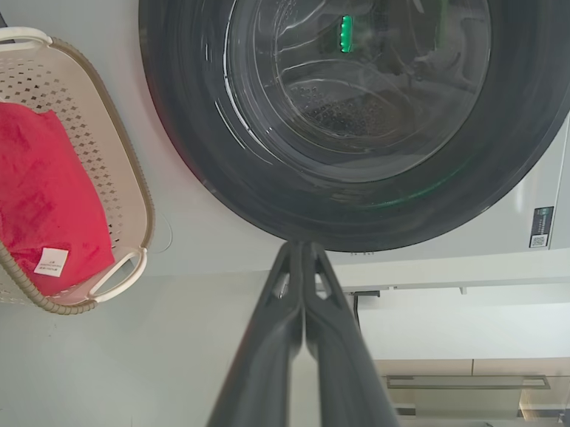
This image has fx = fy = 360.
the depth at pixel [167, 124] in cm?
About 45.0 centimeters from the camera.
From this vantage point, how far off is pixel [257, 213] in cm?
It's about 48.8 centimeters away.
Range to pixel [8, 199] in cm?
Roughly 34.5 centimeters from the viewpoint.
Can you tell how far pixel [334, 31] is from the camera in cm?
I'd estimate 44.6 centimeters.
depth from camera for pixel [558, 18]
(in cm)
It's roughly 31.3 centimeters from the lens.
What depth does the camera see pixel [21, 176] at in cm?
Approximately 35.2 centimeters.
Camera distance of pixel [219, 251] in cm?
I'd say 57.8 centimeters.
